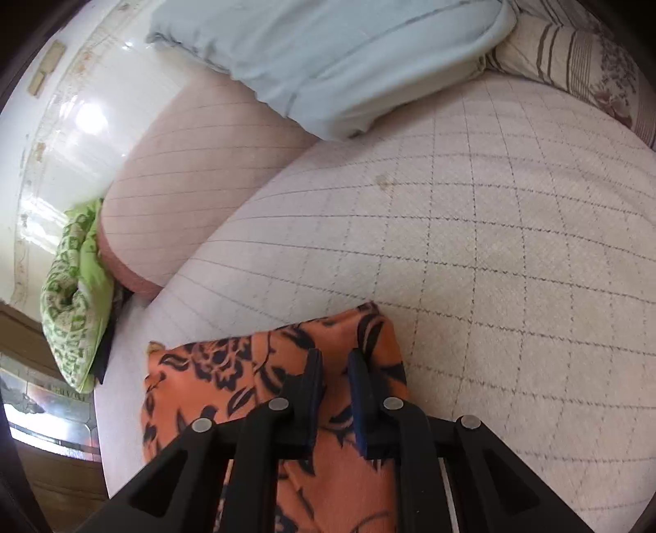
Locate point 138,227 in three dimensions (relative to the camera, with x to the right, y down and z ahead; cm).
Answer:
(-33.5, -10.2, 33.0)

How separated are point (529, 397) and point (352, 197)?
20.4 cm

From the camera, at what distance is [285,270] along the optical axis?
22.0 cm

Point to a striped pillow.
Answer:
(574, 53)

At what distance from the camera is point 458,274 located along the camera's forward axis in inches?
5.56

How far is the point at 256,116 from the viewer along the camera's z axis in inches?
10.62

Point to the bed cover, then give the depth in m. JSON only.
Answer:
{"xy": [492, 245], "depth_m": 0.134}

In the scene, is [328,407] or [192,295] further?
[192,295]

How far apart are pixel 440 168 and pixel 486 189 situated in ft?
0.146

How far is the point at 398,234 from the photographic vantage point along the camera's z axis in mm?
175

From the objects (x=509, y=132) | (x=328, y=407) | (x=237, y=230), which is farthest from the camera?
(x=237, y=230)

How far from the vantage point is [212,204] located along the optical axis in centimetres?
34.2

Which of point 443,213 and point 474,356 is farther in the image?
point 443,213

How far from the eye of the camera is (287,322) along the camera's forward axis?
19.7 cm

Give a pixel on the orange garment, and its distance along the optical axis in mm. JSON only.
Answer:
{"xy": [349, 471], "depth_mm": 89}

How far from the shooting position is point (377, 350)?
0.109 meters

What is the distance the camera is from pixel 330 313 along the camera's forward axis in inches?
7.06

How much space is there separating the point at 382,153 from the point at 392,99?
0.189 ft

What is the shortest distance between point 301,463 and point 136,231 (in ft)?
1.452

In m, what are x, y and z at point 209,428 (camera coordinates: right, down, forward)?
(-0.039, 0.045, 0.063)
